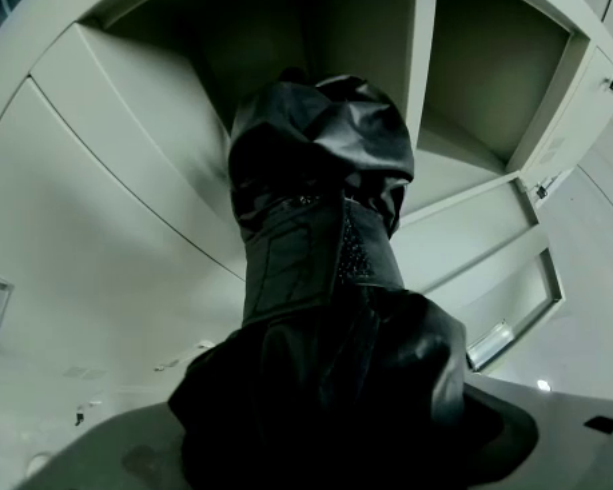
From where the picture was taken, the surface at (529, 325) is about 0.176 m away.
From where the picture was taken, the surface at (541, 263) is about 0.195 m away.
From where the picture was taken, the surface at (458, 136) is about 0.303 m away.
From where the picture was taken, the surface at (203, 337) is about 0.279 m away.
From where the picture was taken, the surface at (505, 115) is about 0.200 m away.
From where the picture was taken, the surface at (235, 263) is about 0.189 m away.
